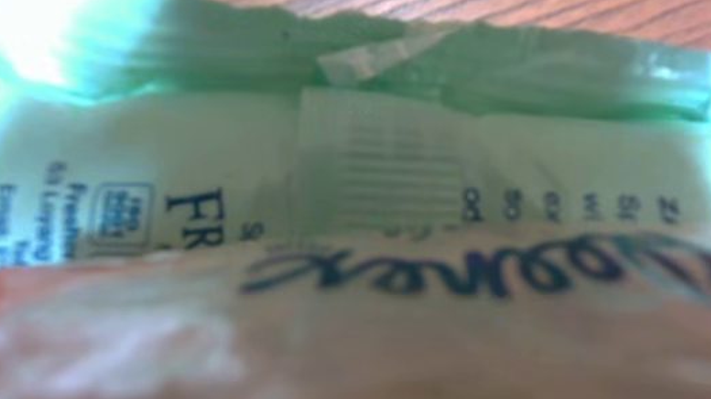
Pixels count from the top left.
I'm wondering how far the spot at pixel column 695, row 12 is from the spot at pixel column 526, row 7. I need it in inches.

Approximately 3.6 in.

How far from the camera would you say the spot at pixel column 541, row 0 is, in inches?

It's roughly 8.8 in from the lens.

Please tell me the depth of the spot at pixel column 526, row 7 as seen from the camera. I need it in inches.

Somewhere near 8.8 in.

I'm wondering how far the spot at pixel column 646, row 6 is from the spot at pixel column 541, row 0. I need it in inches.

Straight line: 2.3 in.

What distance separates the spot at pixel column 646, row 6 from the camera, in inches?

Roughly 8.7 in from the viewpoint.

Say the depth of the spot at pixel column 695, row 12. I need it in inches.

It's about 8.7 in away.

